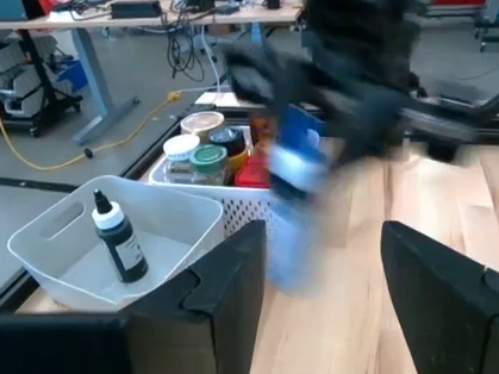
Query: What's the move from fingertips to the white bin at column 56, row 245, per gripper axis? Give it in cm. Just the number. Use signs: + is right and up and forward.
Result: [-27.7, -16.9, 28.1]
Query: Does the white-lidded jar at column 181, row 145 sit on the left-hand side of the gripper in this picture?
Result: Yes.
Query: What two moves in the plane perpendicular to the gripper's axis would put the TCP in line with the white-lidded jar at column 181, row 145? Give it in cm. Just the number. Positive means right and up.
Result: [-14.6, -7.4]
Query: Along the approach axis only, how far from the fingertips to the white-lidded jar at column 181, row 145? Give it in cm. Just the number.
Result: 36.0
